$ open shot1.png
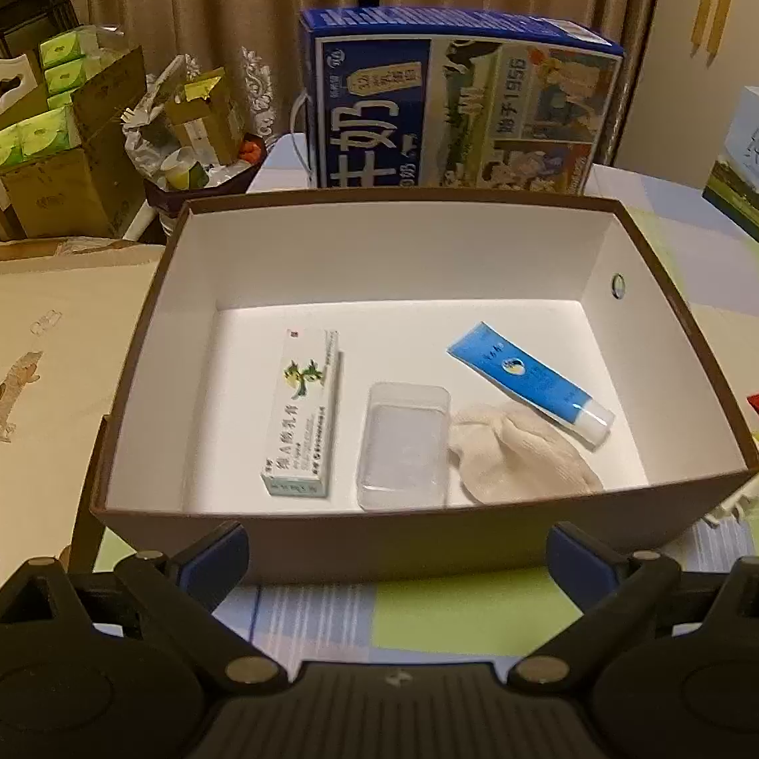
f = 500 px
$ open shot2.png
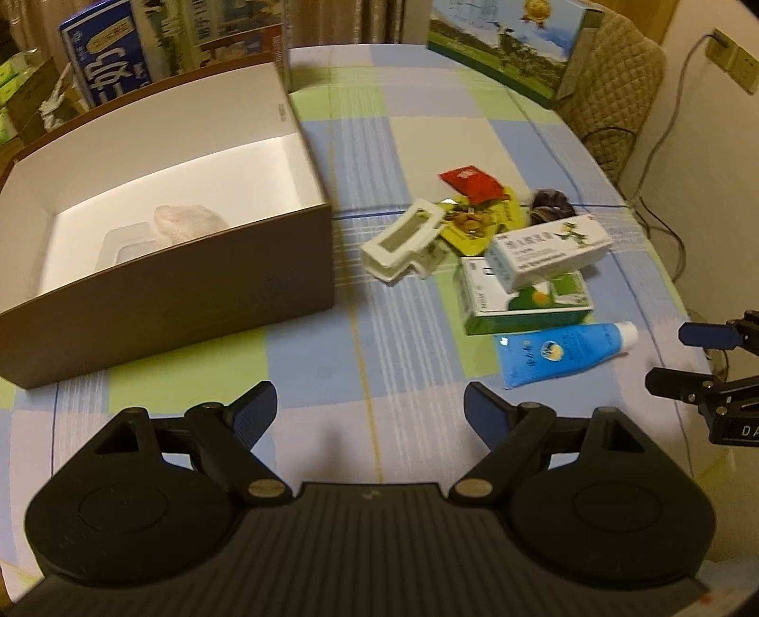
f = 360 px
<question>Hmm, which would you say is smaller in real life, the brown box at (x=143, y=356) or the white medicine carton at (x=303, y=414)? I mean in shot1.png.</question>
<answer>white medicine carton</answer>
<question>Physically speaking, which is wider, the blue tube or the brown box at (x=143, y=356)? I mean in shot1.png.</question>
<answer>brown box</answer>
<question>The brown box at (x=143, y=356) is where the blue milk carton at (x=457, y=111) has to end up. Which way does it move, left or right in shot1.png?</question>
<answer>left</answer>
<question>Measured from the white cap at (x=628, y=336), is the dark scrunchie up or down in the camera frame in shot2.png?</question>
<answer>up</answer>
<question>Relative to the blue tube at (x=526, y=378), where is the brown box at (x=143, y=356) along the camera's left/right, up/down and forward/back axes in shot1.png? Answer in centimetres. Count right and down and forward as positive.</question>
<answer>[-24.3, -0.6, -12.2]</answer>
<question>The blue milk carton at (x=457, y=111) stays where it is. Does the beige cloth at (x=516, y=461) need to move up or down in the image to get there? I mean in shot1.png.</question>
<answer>up</answer>
